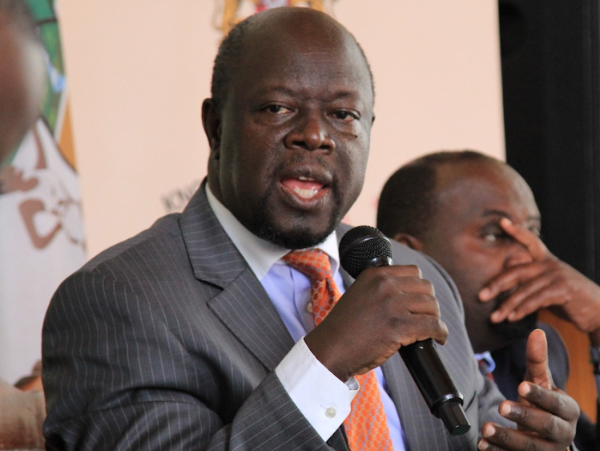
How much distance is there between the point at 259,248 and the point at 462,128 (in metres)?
3.48

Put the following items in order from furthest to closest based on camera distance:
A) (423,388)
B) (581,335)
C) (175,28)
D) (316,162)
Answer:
(581,335) → (175,28) → (316,162) → (423,388)

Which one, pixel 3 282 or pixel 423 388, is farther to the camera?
pixel 3 282

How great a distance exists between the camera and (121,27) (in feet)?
16.6

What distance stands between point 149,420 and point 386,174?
3.66 meters

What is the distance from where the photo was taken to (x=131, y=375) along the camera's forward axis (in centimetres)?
298

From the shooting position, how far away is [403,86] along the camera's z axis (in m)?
6.73

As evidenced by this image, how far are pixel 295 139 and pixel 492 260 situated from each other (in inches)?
76.0

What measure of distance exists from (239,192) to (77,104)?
1484mm

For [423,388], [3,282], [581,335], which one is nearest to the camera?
[423,388]

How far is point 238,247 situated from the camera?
12.1ft

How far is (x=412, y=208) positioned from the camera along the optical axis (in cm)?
547

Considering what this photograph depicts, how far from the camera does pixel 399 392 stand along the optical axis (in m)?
3.72

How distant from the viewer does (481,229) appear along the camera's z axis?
5242 millimetres

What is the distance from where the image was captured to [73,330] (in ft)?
10.5

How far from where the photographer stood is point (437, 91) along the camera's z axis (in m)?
6.93

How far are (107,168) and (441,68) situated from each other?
2379mm

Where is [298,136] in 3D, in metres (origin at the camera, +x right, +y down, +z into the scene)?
(0.00, -0.20, 3.45)

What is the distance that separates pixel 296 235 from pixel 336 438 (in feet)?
1.82

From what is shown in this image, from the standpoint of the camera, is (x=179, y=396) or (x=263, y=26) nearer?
(x=179, y=396)

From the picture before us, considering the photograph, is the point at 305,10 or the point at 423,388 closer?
the point at 423,388

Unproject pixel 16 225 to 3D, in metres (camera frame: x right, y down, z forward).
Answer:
(-0.85, 0.00, 4.57)

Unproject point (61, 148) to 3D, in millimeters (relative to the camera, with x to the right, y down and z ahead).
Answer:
(-746, -239, 4750)
